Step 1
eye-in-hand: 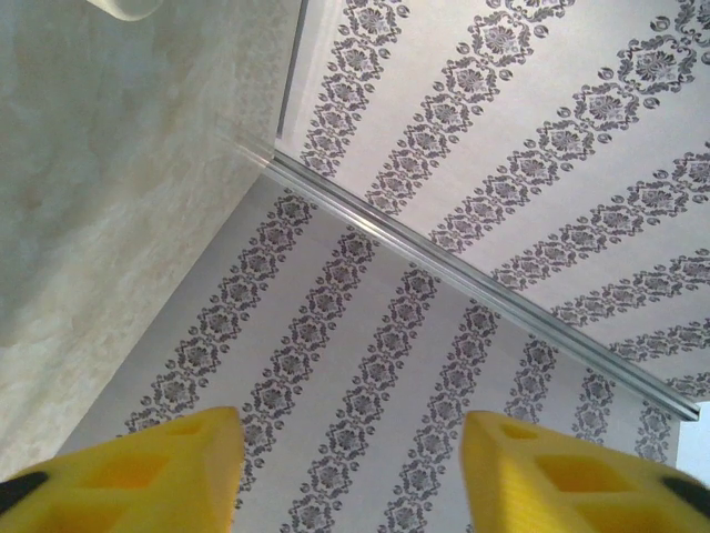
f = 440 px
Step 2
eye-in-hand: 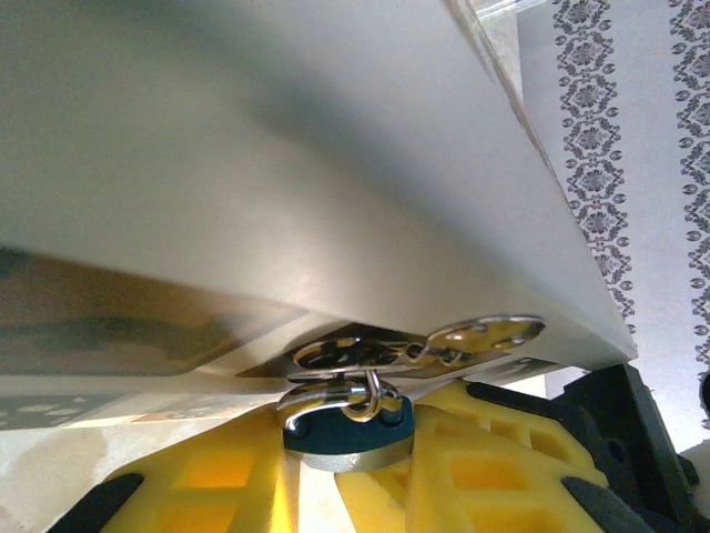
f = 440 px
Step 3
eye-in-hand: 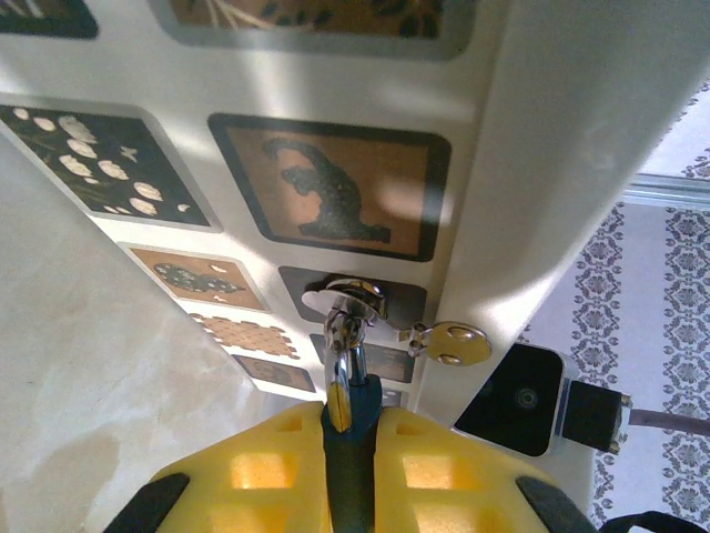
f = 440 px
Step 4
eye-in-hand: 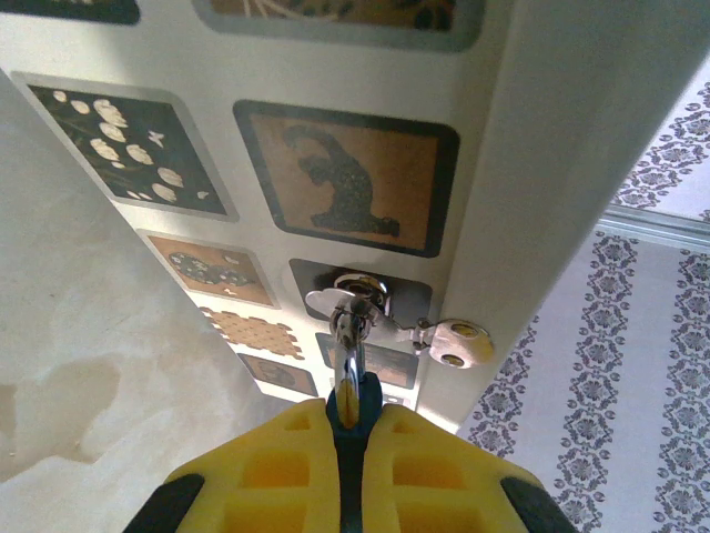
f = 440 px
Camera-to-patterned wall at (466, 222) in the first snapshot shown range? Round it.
approx. 28in

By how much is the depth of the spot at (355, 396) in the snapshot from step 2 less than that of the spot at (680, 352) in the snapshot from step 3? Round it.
23in

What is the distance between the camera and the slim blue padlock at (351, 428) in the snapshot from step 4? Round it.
approx. 3in

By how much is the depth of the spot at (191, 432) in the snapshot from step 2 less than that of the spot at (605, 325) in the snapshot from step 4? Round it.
22in

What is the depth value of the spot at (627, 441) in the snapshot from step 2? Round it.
approx. 5in

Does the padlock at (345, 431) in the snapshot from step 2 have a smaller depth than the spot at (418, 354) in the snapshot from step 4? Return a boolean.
true

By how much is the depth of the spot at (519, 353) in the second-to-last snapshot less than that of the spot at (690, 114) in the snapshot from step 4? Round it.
14in

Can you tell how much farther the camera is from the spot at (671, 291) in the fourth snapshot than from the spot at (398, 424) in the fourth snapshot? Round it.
approx. 25in

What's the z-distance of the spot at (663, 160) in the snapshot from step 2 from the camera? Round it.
approx. 22in

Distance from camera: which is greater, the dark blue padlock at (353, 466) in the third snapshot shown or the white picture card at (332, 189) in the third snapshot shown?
the dark blue padlock

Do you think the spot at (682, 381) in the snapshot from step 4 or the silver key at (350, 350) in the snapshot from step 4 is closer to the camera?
the silver key at (350, 350) in the snapshot from step 4

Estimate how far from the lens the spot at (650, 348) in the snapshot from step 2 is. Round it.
approx. 23in

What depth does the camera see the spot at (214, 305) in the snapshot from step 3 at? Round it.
approx. 4in

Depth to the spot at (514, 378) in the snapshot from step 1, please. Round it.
approx. 31in

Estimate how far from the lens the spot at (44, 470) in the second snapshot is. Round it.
approx. 5in

